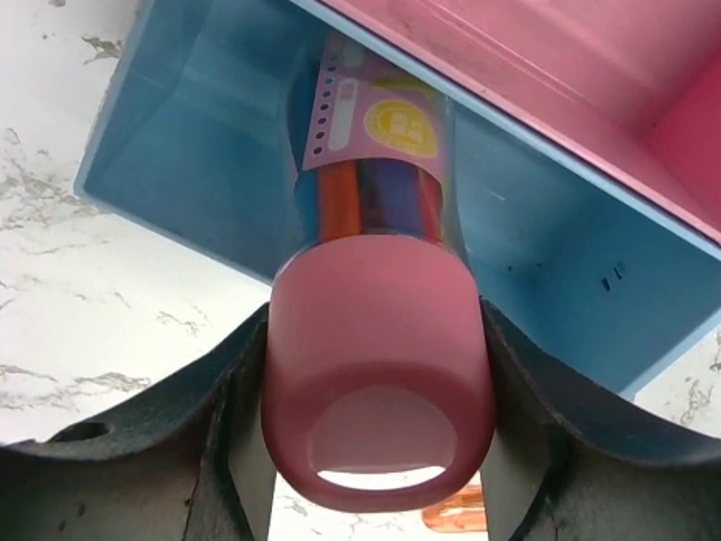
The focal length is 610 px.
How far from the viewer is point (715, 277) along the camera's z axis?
165 millimetres

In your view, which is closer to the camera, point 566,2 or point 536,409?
point 536,409

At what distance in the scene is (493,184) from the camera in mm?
225

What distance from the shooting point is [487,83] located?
144 mm

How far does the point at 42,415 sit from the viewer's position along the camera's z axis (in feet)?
0.995

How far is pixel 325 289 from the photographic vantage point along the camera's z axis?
0.103 metres

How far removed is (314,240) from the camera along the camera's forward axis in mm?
113

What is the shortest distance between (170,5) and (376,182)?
0.069 meters

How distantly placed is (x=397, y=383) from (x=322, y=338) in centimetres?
1.4

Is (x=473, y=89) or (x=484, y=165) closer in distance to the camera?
(x=473, y=89)

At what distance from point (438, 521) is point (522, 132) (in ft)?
0.818

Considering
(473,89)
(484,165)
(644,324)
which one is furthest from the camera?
(484,165)

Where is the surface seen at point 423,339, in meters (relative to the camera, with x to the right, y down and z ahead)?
(0.010, 0.011, 0.095)

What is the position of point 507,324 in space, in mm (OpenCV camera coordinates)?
(28, 10, 116)

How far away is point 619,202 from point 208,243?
0.479 feet

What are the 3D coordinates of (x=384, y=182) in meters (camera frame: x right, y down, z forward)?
(0.005, -0.018, 0.121)

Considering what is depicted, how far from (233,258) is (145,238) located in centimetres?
9.4

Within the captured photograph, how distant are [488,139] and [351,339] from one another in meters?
0.141

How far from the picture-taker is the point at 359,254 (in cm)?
10.8

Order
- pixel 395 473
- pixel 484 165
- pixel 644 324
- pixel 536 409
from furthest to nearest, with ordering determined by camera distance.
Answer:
1. pixel 484 165
2. pixel 644 324
3. pixel 395 473
4. pixel 536 409

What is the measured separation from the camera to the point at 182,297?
10.31 inches

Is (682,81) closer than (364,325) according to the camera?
No

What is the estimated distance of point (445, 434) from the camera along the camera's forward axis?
0.312 feet
